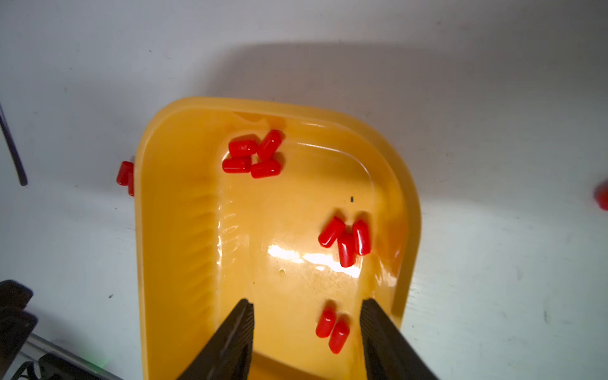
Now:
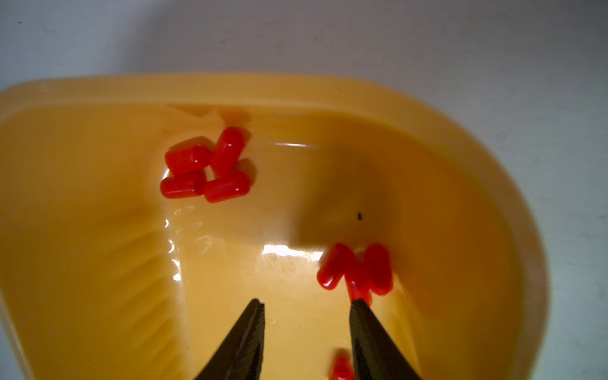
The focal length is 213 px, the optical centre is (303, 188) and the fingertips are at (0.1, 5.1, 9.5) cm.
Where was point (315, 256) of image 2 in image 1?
[318, 223]
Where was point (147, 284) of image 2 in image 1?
[201, 230]
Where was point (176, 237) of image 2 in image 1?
[226, 199]
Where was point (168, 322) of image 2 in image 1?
[209, 262]
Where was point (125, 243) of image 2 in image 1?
[193, 199]
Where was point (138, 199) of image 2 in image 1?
[206, 170]
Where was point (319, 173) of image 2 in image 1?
[325, 167]
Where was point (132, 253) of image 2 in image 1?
[196, 206]
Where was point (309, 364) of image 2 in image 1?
[306, 310]
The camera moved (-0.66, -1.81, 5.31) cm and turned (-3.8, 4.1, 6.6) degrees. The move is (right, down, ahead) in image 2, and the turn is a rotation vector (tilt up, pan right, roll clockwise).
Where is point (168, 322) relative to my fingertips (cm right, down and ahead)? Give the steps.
Same point in image 1: (209, 262)
Lens distortion: small
Without the rotation = (209, 262) rotated by (3.8, -4.1, -6.6) degrees = (201, 260)
Parallax in y = 260 - 322 = -62 px
Pixels from centre = 260 - 188 = 72 px
Depth = (focal length * move down - pixels from centre * move ahead) / parallax = (213 * (-1.81) - 72 * 5.31) / (-62) = (-385.53 - 382.32) / (-62) = -767.85 / (-62) = 12.4 cm
Right of the camera: about -7.8 cm
Down from the camera: about 7.3 cm
Offset = (right, down, depth) - fingertips = (-7.8, 7.3, 12.4) - (0.1, 5.1, 9.5) = (-7.9, 2.2, 2.9) cm
Between the fingers? no
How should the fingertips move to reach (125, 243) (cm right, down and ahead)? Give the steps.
Same point in image 1: (193, 199)
Lens distortion: small
Without the rotation = (193, 199) rotated by (3.8, -4.1, -6.6) degrees = (175, 199)
Parallax in x = 175 - 125 = 50 px
Pixels from centre = 175 - 303 = -128 px
Depth = (focal length * move right - pixels from centre * move ahead) / parallax = (213 * (-0.66) - (-128) * 5.31) / 50 = (-140.58 - (-679.68)) / 50 = 539.1 / 50 = 10.8 cm
Right of the camera: about -9.0 cm
Down from the camera: about 2.6 cm
Offset = (right, down, depth) - fingertips = (-9.0, 2.6, 10.8) - (0.1, 5.1, 9.5) = (-9.1, -2.5, 1.3) cm
Between the fingers? no
